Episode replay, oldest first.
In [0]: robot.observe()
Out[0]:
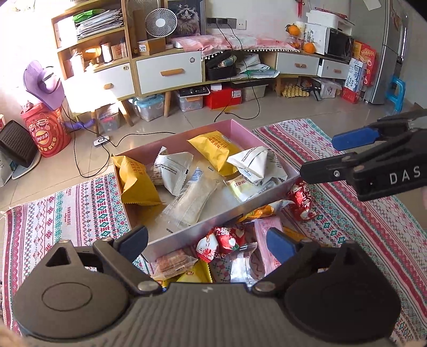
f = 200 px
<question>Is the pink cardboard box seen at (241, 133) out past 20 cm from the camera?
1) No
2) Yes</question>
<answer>2</answer>
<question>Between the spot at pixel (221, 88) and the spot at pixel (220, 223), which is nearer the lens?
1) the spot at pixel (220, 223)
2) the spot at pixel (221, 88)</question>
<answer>1</answer>
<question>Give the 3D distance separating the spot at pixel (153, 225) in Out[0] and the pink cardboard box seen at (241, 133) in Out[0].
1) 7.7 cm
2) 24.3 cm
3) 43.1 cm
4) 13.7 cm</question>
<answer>2</answer>
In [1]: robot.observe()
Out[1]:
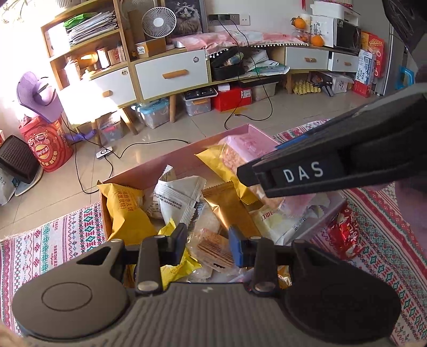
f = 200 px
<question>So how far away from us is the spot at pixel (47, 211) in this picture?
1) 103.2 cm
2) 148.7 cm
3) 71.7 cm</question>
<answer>3</answer>
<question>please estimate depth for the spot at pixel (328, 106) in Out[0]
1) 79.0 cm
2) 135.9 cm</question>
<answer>2</answer>
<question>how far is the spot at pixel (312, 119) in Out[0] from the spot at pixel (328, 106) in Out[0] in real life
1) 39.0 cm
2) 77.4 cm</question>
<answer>1</answer>
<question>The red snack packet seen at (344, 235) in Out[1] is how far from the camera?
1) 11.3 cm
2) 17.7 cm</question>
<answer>2</answer>
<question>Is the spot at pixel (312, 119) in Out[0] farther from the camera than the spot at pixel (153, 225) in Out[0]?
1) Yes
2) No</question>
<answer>1</answer>
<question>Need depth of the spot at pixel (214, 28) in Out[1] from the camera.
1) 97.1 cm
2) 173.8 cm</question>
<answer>1</answer>
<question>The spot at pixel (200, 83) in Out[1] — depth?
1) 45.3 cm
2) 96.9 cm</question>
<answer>2</answer>
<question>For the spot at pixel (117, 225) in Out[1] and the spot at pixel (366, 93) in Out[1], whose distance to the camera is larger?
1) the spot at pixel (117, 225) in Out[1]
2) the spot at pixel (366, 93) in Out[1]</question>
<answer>2</answer>
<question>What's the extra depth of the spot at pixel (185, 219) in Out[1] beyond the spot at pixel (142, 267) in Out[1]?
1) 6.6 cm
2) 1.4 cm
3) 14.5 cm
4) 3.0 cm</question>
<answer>3</answer>
